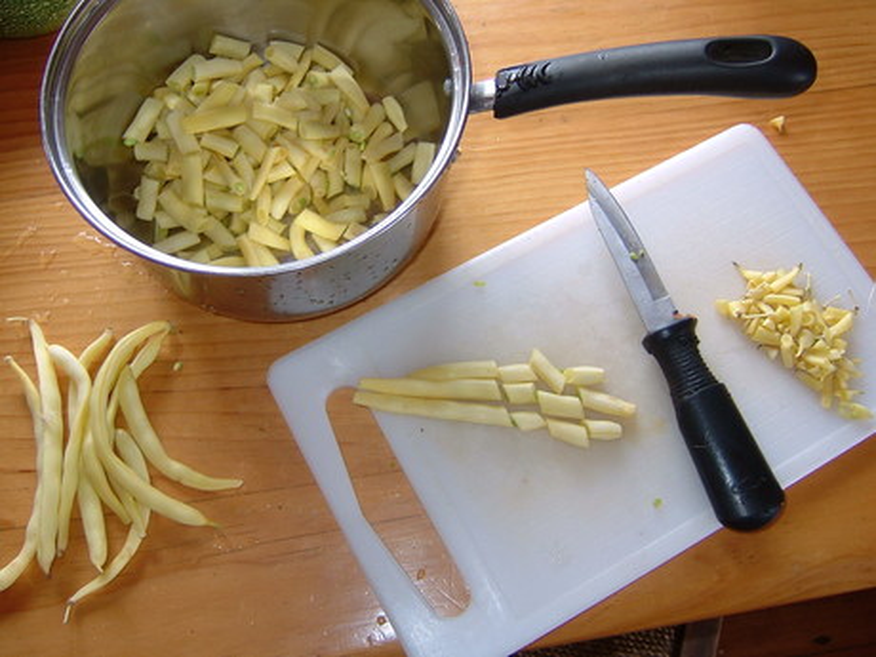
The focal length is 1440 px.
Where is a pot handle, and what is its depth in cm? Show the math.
Pixel: (656, 75)
Opposite edges: (473, 90), (812, 59)
Span in pixels = sqrt((812 - 473)^2 + (90 - 59)^2) = 340 px
Actual span: about 15.7 cm
Depth = focal length * actual span / span in pixels = 1440 * 15.7 / 340 = 66.5 cm
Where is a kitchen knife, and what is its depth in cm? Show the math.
Pixel: (690, 381)
Opposite edges: (587, 172), (762, 526)
Span in pixels = sqrt((762 - 587)^2 + (526 - 172)^2) = 395 px
Actual span: about 19.4 cm
Depth = focal length * actual span / span in pixels = 1440 * 19.4 / 395 = 70.7 cm
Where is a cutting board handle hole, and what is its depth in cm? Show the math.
Pixel: (395, 507)
Opposite edges: (332, 393), (456, 616)
Span in pixels = sqrt((456 - 332)^2 + (616 - 393)^2) = 255 px
Actual span: about 12.8 cm
Depth = focal length * actual span / span in pixels = 1440 * 12.8 / 255 = 72.3 cm
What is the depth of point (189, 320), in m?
0.753
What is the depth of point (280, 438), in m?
0.733
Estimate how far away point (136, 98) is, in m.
0.753
